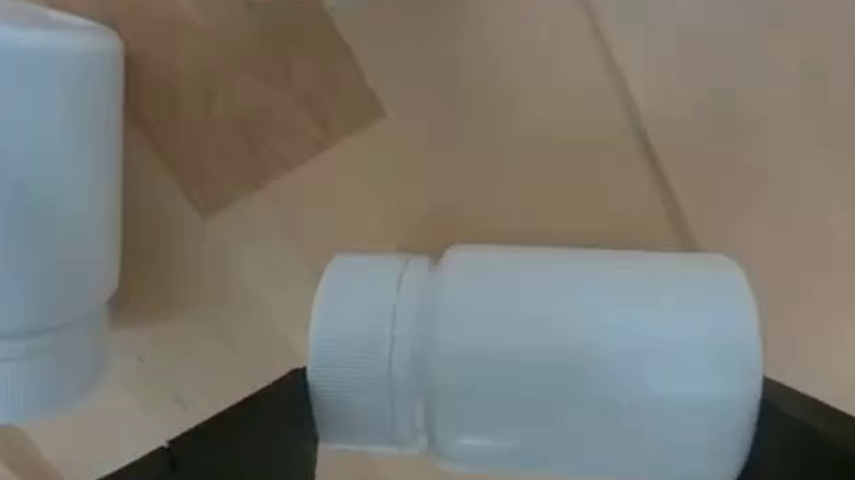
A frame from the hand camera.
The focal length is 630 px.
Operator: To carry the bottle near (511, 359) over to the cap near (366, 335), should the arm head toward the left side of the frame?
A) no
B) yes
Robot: B
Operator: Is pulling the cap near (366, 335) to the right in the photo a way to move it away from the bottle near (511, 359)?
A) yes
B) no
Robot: B
